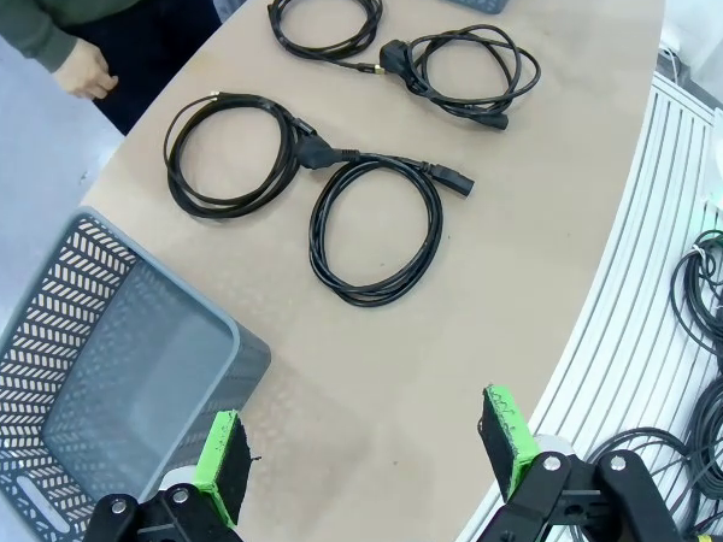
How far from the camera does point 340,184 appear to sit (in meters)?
0.47

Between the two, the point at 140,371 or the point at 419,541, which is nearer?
the point at 419,541

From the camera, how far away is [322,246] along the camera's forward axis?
1.466 feet

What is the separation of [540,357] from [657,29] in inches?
22.77

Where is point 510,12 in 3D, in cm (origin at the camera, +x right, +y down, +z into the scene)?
(21.5, -37.4, 52.8)

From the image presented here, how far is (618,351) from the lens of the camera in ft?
1.78

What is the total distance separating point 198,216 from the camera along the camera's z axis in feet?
1.55

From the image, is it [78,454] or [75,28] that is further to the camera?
[75,28]

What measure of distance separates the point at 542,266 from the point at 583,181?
12.2cm

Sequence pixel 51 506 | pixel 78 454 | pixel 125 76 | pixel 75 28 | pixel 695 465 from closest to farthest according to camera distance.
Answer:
pixel 51 506 < pixel 78 454 < pixel 695 465 < pixel 75 28 < pixel 125 76

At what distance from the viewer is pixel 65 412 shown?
421 millimetres

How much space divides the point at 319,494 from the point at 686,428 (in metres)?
0.55

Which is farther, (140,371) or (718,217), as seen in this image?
(718,217)

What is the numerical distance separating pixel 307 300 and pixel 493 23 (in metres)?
0.45

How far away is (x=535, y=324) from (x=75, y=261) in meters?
0.47

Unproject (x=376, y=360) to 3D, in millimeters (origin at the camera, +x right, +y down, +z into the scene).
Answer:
(15, 88, 422)

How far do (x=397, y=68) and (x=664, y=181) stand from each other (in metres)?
0.49

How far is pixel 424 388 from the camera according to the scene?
1.350ft

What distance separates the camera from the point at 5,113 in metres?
1.68

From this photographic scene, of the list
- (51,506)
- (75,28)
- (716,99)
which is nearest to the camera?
(51,506)

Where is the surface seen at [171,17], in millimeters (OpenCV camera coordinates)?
(-394, -529, 739)

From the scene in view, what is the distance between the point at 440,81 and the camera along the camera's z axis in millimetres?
500

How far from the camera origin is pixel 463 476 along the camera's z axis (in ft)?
1.27
